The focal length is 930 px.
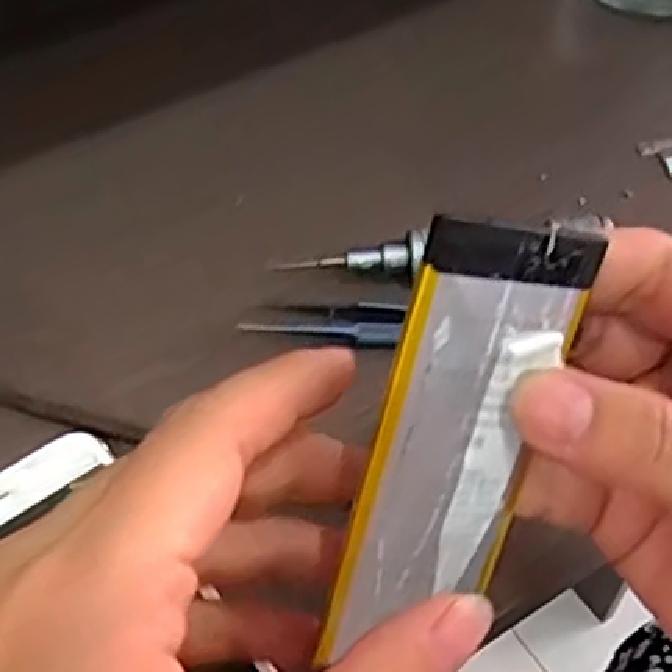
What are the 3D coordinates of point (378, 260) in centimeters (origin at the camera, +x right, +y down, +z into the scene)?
(1.4, -2.4, 30.1)

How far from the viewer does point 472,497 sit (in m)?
0.187

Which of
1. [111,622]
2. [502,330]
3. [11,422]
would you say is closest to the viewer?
[111,622]

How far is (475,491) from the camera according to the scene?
0.187m

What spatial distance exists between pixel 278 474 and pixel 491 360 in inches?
1.87

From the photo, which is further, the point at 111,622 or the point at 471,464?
the point at 471,464

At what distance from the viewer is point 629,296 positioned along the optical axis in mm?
187

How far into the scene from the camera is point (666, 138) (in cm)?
34.8

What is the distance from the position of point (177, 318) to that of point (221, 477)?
160 millimetres

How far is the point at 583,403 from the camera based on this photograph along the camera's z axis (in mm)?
175

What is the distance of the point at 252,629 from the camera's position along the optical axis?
19.2 centimetres

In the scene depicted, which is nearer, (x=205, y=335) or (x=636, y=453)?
(x=636, y=453)

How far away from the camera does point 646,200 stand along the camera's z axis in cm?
33.2

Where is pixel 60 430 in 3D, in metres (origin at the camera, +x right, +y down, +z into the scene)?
(-0.081, 0.028, 0.275)

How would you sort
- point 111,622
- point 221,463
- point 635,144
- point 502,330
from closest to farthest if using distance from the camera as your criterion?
point 111,622 < point 221,463 < point 502,330 < point 635,144

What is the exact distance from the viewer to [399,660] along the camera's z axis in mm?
151

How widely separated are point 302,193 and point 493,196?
0.071 meters

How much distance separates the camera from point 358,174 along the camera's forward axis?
356 mm

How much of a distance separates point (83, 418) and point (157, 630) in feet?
0.508

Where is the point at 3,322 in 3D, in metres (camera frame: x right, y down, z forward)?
(-0.107, -0.004, 0.303)

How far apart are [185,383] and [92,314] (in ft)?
0.145

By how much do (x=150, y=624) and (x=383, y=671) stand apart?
0.040 meters

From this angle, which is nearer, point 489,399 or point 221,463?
point 221,463
